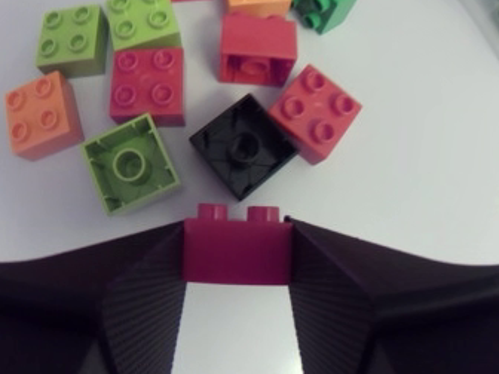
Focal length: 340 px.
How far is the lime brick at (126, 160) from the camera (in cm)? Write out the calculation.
Actual size ~ 3.2 cm
Endpoints: (113, 129), (145, 201)
Size in pixels = sqrt((145 - 113)**2 + (201 - 129)**2) = 79 px
Depth = focal length * actual size / size in pixels = 340 * 3.2 / 79 = 13.8 cm
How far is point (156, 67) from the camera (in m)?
0.14
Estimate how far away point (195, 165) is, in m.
0.15
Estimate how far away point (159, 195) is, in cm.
12.7
